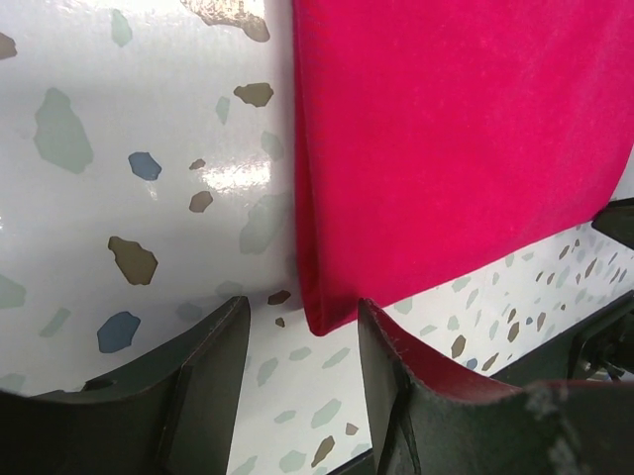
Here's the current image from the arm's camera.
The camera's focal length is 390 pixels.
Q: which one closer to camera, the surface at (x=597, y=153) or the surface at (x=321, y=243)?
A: The surface at (x=321, y=243)
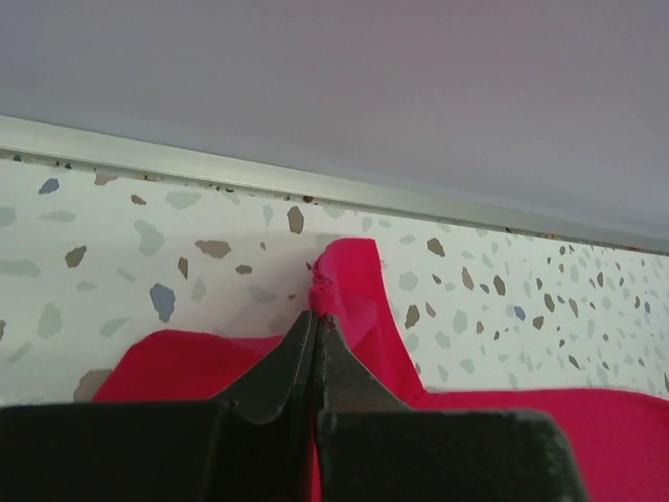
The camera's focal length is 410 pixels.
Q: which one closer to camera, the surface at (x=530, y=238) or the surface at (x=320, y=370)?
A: The surface at (x=320, y=370)
